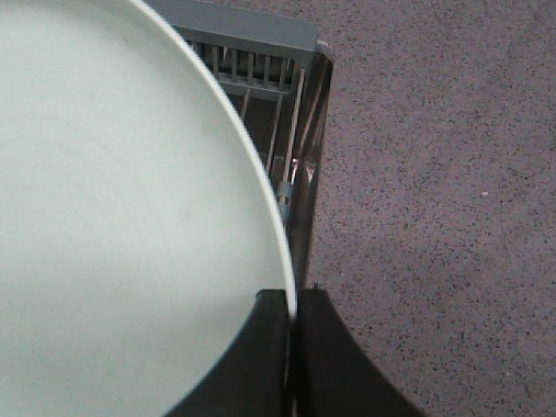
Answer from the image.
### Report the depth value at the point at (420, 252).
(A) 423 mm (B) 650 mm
A

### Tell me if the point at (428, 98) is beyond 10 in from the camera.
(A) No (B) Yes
B

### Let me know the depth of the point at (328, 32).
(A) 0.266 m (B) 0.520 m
B

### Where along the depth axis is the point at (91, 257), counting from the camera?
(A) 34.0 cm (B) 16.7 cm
B

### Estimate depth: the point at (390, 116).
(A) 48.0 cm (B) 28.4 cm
A

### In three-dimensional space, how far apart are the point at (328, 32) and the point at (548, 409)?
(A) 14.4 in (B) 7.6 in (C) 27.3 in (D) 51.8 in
A

